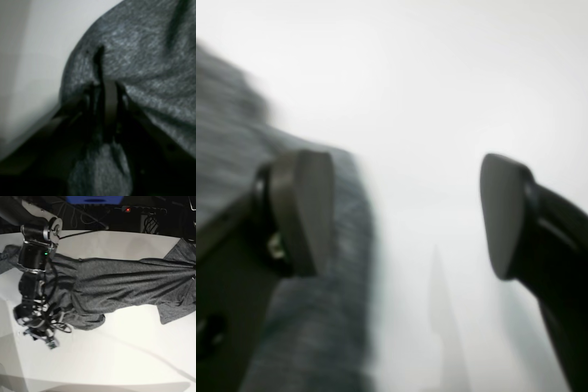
I want to know how far pixel (296, 99) is from pixel (271, 73). Measure in mm. Tell me briefly. Estimated: 19 mm.
Give me the range from the camera to pixel (296, 99). Measure in mm. Tell me briefly. Estimated at 167 mm.
Checking: how far is pixel (412, 252) from my camera right now? Measure in mm. Tell me briefly. Depth: 171 mm.
